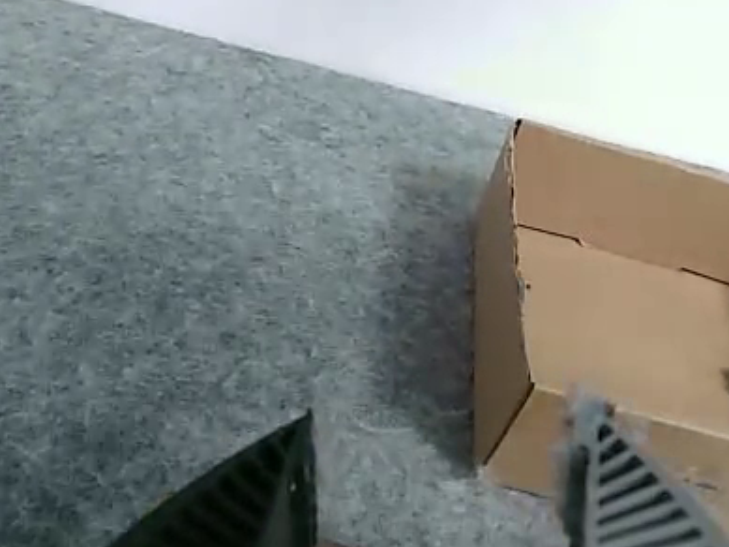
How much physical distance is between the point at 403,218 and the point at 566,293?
0.079m

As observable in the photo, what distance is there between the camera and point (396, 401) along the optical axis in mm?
294

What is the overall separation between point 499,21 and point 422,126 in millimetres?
79

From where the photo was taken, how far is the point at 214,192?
35.3 cm

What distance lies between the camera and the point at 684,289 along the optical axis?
39.8 centimetres

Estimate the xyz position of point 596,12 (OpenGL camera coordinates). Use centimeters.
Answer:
(12.6, 14.2, -46.7)

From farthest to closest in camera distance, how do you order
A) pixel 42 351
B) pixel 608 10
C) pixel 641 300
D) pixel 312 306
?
1. pixel 608 10
2. pixel 641 300
3. pixel 312 306
4. pixel 42 351

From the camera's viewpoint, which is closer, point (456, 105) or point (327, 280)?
point (327, 280)

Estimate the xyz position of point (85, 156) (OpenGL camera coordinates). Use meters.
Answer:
(-0.114, 0.048, -0.349)

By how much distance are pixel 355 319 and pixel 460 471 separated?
72 mm

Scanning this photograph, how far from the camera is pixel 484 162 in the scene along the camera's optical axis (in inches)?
17.10

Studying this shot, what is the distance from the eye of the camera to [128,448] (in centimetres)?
25.2

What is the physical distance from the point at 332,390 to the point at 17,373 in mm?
101

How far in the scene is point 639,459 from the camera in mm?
113

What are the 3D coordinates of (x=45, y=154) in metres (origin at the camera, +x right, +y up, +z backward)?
(-0.128, 0.048, -0.342)

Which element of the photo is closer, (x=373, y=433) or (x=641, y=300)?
(x=373, y=433)

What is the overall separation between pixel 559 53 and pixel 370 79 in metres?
0.107

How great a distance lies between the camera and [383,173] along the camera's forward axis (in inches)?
15.74

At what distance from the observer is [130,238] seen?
0.318 meters

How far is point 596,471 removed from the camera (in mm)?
111

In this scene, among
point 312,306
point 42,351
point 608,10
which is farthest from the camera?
point 608,10

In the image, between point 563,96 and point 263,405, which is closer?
point 263,405

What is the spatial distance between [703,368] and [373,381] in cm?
15.4
